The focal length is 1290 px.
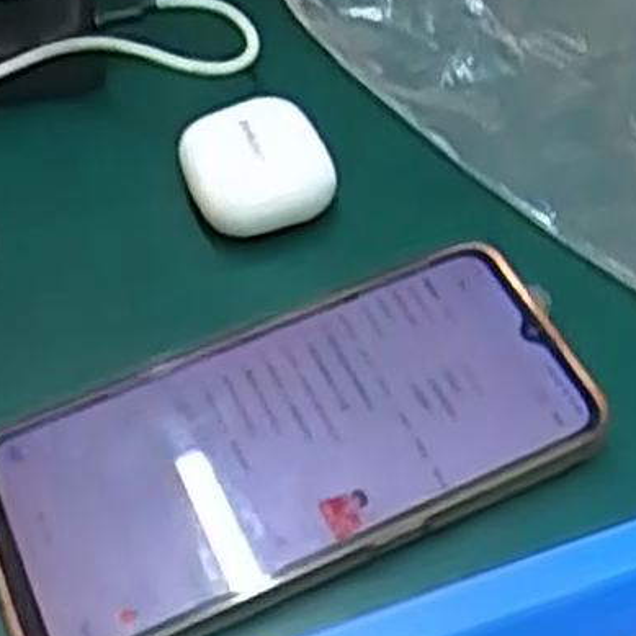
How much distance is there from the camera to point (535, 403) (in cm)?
35.5

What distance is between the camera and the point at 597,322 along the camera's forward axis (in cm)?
38.5

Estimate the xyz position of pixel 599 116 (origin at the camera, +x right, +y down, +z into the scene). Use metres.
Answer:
(0.100, -0.071, 0.451)

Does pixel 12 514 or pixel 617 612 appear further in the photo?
pixel 12 514

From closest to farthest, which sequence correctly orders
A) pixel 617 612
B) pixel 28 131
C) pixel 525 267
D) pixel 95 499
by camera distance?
1. pixel 617 612
2. pixel 95 499
3. pixel 525 267
4. pixel 28 131

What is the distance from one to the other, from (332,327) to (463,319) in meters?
0.038

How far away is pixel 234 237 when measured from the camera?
0.419 metres

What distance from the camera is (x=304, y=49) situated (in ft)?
1.492

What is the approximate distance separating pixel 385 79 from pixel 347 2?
41 millimetres

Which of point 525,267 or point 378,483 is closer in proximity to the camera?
point 378,483

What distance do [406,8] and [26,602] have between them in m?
0.260

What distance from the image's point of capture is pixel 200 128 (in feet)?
1.391

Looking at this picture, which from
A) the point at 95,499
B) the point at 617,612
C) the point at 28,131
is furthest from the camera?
the point at 28,131

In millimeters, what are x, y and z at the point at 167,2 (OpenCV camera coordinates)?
(-54, -112, 455)

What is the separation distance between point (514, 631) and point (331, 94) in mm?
211

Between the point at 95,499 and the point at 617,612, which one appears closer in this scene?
the point at 617,612

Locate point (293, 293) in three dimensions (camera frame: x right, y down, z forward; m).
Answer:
(-0.008, -0.008, 0.405)

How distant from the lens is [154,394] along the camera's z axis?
0.366 meters

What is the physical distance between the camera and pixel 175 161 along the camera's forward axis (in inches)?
16.89

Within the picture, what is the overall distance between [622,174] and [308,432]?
0.150 meters

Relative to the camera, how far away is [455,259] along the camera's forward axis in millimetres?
386

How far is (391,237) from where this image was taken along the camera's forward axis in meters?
0.399

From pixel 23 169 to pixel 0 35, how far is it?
4.6 centimetres
